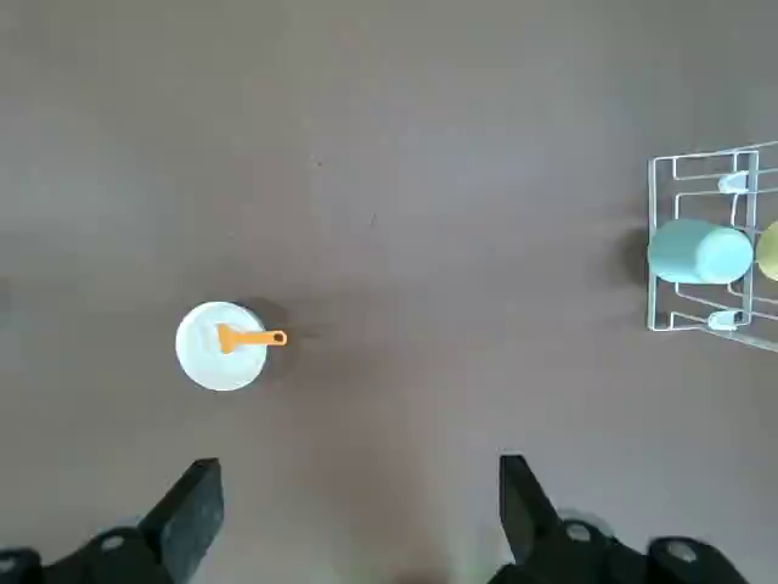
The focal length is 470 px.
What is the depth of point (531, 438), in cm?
66.9
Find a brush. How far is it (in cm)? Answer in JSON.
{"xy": [252, 338], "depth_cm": 61.8}
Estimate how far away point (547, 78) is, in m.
0.59
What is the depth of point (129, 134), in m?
0.62
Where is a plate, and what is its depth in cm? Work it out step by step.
Pixel: (213, 346)
Endpoints: (175, 346), (265, 346)
Apparent size = 265 - 175 = 90 px
Physical size ≈ 11.6 cm
Depth = focal length × physical size / apparent size = 470 × 11.6 / 90 = 60.6 cm
